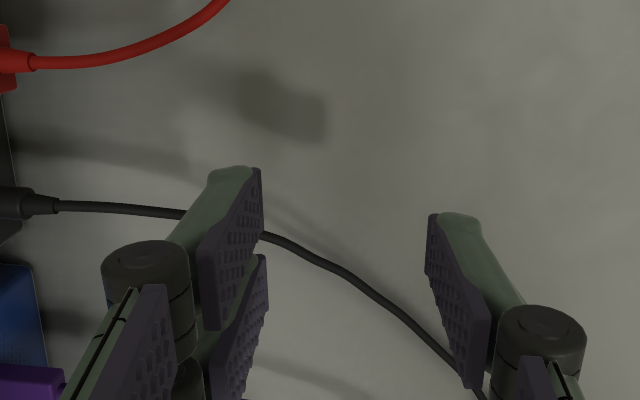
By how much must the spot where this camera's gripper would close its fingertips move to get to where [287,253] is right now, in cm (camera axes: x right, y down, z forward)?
(-2.1, 0.5, 10.5)

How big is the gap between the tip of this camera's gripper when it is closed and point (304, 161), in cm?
9.5

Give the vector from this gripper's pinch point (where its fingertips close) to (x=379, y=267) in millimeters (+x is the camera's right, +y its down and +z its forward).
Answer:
(20, 12, 105)

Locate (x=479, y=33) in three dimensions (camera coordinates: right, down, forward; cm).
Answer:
(5.9, -6.2, 19.6)

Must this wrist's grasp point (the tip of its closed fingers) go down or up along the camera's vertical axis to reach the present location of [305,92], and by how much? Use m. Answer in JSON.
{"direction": "up", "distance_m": 0.061}

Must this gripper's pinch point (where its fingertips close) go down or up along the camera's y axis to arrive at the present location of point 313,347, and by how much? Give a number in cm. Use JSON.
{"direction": "down", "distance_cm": 5.3}

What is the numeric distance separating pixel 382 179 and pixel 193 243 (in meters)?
0.129

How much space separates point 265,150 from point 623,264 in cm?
16.2

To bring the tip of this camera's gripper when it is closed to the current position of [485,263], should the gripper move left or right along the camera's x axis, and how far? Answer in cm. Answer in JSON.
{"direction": "right", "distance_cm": 3.0}

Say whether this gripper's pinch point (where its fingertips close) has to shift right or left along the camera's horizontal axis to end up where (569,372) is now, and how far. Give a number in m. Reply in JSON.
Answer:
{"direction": "right", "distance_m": 0.036}

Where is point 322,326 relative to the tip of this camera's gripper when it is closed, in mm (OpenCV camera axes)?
(-5, 42, 119)

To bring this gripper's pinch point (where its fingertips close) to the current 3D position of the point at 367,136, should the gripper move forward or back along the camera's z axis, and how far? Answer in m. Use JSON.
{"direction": "forward", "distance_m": 0.082}

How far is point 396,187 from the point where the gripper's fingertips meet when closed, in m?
0.097

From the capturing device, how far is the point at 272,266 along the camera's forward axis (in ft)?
0.786

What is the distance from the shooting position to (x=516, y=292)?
0.109 m

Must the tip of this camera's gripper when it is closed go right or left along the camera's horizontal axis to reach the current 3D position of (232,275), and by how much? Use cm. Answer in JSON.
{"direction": "left", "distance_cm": 2.4}

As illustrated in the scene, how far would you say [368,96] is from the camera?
0.680 feet

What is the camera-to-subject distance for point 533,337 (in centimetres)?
9.2

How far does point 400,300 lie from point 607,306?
9.3 centimetres

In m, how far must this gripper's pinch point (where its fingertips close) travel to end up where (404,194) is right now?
0.098
